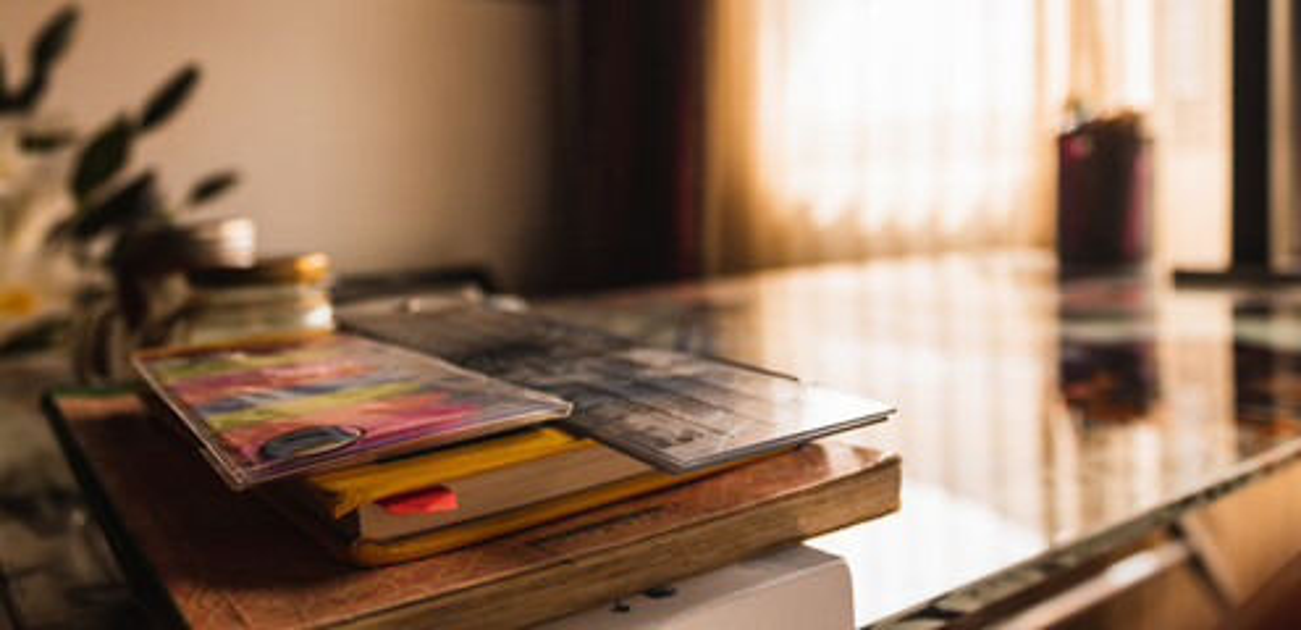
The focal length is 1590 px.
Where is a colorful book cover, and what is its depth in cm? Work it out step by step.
Pixel: (329, 402)
Opposite edges: (150, 387), (565, 408)
Apparent size = sqrt((565 - 150)^2 + (408 - 387)^2) = 416 px
Actual size: about 13.5 cm
Distance = focal length * actual size / apparent size = 1590 * 13.5 / 416 = 51.6 cm
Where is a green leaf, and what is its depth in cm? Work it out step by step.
Pixel: (103, 158)
Opposite edges: (77, 203), (129, 122)
Apparent size = sqrt((129 - 77)^2 + (203 - 122)^2) = 96 px
Actual size: about 5.5 cm
Distance = focal length * actual size / apparent size = 1590 * 5.5 / 96 = 91.1 cm
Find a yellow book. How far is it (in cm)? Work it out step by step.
Pixel: (476, 486)
Opposite edges: (292, 518), (748, 460)
Apparent size = sqrt((748 - 292)^2 + (518 - 460)^2) = 460 px
Actual size: about 13.5 cm
Distance = focal length * actual size / apparent size = 1590 * 13.5 / 460 = 46.7 cm
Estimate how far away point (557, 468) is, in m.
0.479
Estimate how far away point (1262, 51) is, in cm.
124.8
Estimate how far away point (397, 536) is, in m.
0.453
